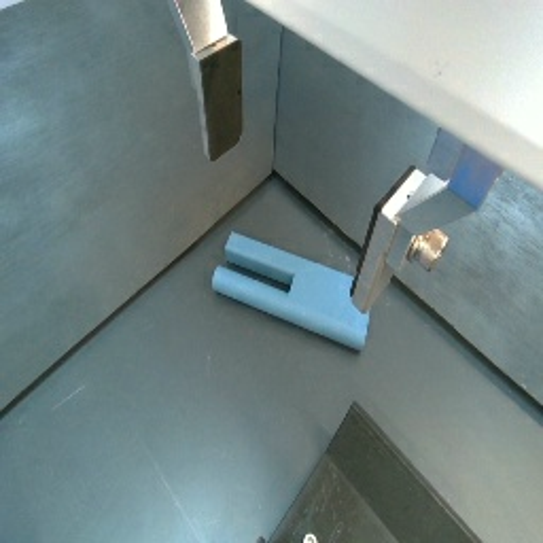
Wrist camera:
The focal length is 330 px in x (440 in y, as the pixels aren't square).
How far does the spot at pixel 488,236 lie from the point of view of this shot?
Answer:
About 29.5 centimetres
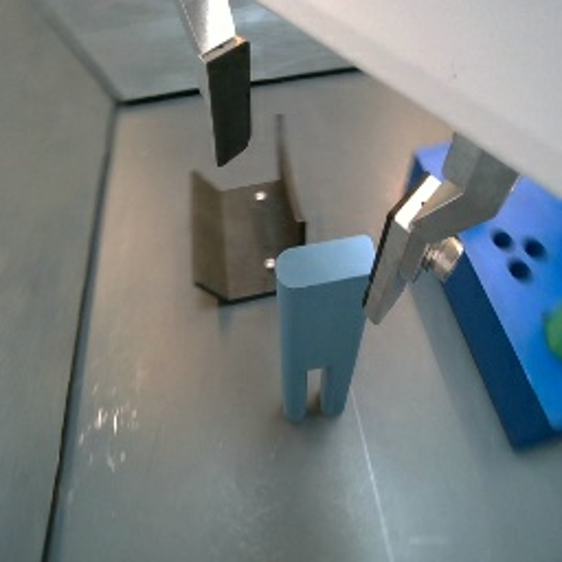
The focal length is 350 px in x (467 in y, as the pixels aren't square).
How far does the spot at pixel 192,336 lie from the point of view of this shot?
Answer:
About 33.3 centimetres
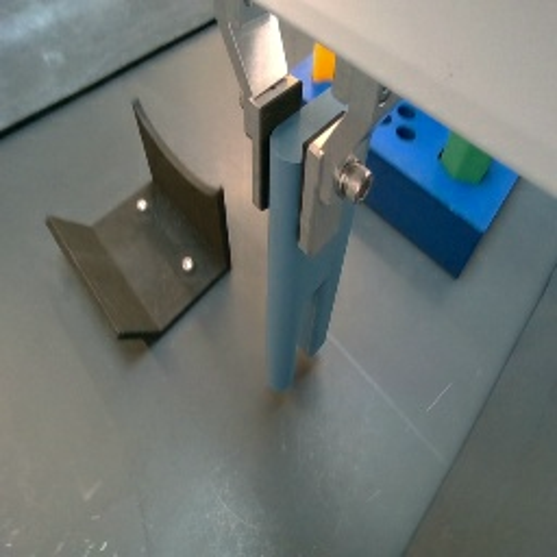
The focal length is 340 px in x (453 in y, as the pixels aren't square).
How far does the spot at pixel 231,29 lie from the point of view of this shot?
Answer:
About 11.5 centimetres
